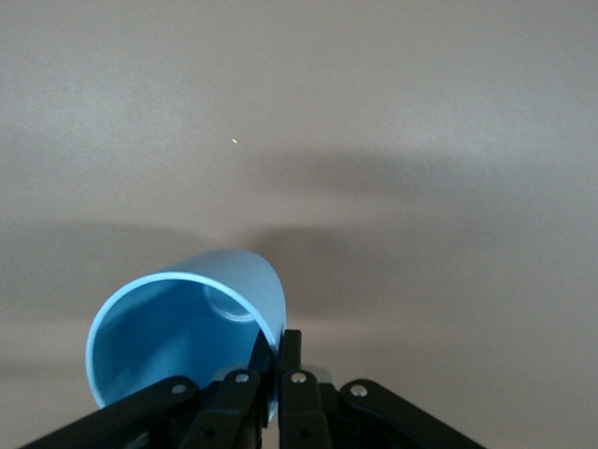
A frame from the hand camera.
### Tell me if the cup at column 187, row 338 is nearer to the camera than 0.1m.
no

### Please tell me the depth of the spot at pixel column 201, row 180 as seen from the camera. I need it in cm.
about 27.4cm

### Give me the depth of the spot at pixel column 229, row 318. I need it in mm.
about 241mm

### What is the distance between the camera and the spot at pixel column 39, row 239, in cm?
about 26.9cm

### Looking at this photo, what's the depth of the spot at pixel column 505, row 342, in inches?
about 13.5in

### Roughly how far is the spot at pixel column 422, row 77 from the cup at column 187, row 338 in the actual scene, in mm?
about 249mm

